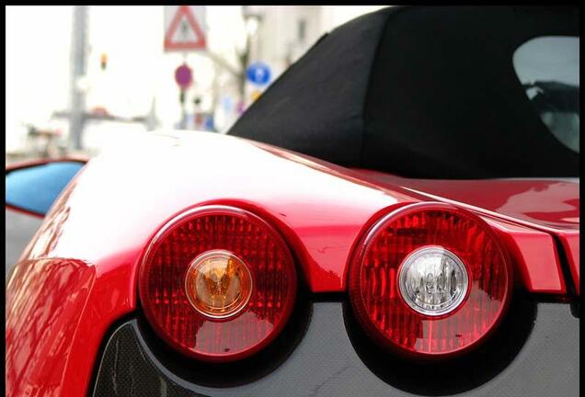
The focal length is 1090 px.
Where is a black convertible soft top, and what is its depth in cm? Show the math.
Location: (418, 95)
Opposite edges: (234, 125), (576, 34)
Size in pixels = √((576 - 234)² + (125 - 34)²) = 354 px
Real size ≈ 56.1 cm
Depth = focal length · real size / size in pixels = 1090 · 56.1 / 354 = 172.7 cm
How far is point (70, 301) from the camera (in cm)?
117.5
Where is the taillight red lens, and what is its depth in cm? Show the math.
Location: (430, 280)
Opposite edges: (350, 291), (510, 267)
Size in pixels = √((510 - 350)² + (291 - 267)²) = 162 px
Real size ≈ 16.9 cm
Depth = focal length · real size / size in pixels = 1090 · 16.9 / 162 = 113.7 cm
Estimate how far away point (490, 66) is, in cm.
177.2
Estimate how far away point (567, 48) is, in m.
1.800
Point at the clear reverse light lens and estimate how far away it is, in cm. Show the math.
Location: (432, 280)
Opposite edges: (407, 257), (460, 304)
Size in pixels = √((460 - 407)² + (304 - 257)²) = 71 px
Real size ≈ 7.4 cm
Depth = focal length · real size / size in pixels = 1090 · 7.4 / 71 = 113.6 cm
